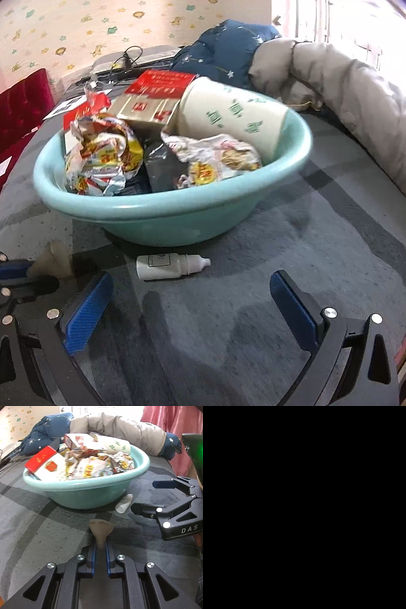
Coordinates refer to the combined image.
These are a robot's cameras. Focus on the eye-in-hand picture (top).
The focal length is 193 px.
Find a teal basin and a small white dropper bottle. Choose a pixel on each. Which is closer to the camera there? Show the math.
Teal basin: pixel (165, 208), depth ≈ 8.7 cm
Small white dropper bottle: pixel (171, 265), depth ≈ 14.7 cm
Depths: 8.7 < 14.7
Closer: teal basin
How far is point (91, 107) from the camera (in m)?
0.162
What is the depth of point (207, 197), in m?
0.089
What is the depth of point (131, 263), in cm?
15.6
